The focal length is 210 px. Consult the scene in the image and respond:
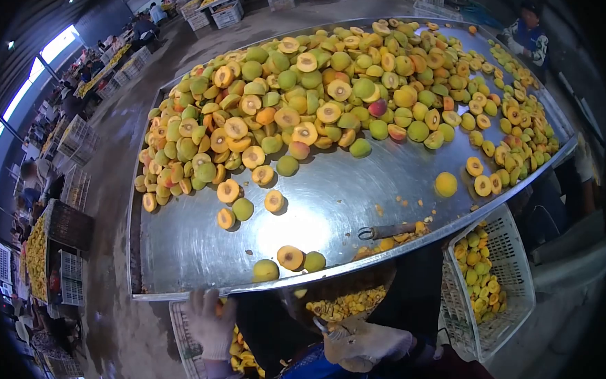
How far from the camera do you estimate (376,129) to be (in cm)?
57.2

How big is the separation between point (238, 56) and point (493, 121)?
101.6cm

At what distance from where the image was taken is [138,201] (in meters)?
0.661

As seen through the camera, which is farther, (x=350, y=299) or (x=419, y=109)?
(x=350, y=299)

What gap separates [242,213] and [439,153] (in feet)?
1.981

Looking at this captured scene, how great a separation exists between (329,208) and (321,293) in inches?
15.43

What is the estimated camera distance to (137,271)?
0.542 metres

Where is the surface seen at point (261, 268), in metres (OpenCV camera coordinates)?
(-0.101, 0.194, 0.485)

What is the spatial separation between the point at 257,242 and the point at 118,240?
1.469m

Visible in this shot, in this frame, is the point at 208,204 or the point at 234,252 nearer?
the point at 234,252

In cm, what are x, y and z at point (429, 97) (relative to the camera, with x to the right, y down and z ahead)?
(42.5, -30.1, 56.3)

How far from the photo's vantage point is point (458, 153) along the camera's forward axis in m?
0.525

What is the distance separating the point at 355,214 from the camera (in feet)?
1.721

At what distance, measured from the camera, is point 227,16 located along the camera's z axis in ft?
6.809

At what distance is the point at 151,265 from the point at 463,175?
1.051m

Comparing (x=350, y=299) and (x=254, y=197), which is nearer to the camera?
(x=254, y=197)

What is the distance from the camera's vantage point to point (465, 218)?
41.2 centimetres

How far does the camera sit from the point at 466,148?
20.85 inches

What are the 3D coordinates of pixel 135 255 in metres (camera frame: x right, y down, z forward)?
(-0.608, 0.246, 0.563)

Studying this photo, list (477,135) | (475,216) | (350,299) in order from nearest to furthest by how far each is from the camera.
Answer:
(475,216), (477,135), (350,299)

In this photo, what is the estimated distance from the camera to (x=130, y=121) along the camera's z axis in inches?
71.23

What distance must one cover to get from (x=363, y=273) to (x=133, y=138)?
95.03 inches

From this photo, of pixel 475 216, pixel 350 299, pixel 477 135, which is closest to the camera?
pixel 475 216
